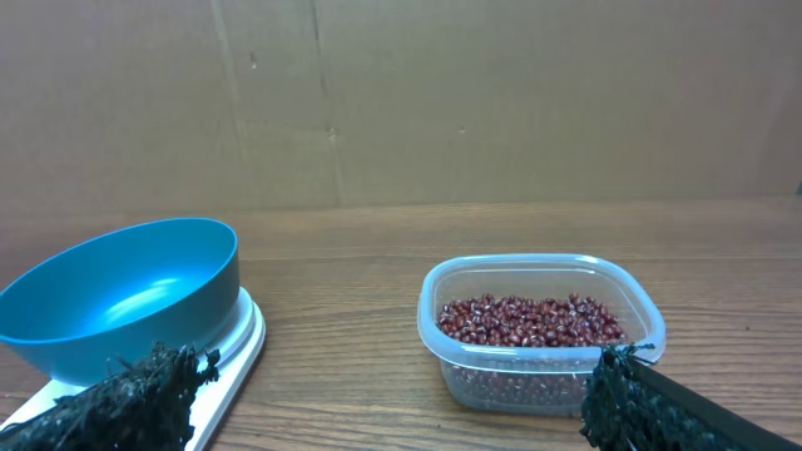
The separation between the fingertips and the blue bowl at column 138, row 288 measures 38.0 cm.
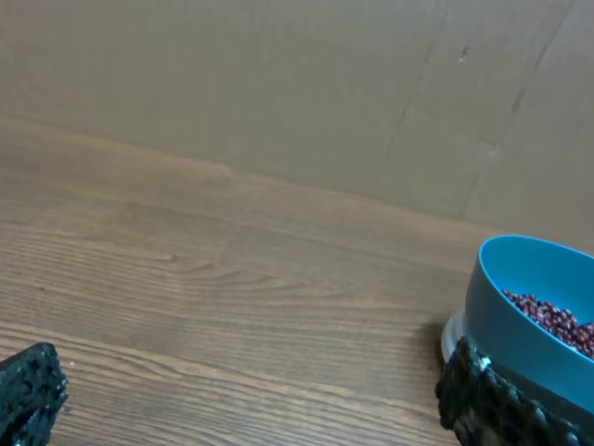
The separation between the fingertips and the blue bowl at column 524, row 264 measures 36.7 cm.
